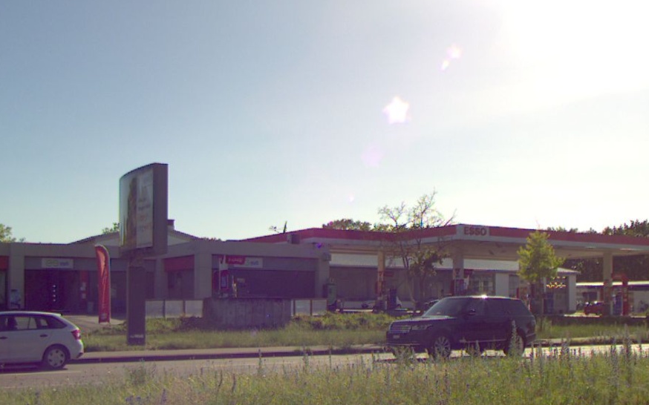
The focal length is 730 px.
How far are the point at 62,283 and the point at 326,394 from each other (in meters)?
49.5

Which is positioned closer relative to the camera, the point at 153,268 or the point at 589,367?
the point at 589,367

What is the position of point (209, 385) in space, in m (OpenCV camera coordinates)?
(-1.17, 1.79, 7.27)

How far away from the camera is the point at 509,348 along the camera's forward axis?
10491 millimetres

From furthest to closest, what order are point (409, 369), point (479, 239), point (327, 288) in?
point (479, 239) > point (327, 288) > point (409, 369)

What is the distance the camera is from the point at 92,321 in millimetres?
18341

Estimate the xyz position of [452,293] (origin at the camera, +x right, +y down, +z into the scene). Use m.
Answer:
(8.77, 6.07, 50.63)

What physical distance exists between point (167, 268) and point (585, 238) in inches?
1169

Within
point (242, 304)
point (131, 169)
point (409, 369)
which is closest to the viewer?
point (409, 369)

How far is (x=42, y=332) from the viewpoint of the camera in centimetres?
1755

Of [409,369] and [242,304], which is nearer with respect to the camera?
[409,369]

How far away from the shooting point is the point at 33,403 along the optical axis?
5762 mm

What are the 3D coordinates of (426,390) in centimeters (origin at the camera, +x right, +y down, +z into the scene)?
(111, 197, 789)

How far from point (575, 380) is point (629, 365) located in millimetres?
2541

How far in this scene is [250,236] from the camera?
45.9m

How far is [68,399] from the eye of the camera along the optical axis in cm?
691

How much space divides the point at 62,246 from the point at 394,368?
41.5 metres

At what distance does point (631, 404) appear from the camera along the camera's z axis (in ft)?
27.8

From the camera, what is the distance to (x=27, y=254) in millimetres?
45481

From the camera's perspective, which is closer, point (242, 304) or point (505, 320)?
point (505, 320)

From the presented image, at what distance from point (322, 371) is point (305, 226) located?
131 ft

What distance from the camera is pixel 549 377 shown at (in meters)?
9.22

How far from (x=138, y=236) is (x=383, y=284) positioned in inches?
1441
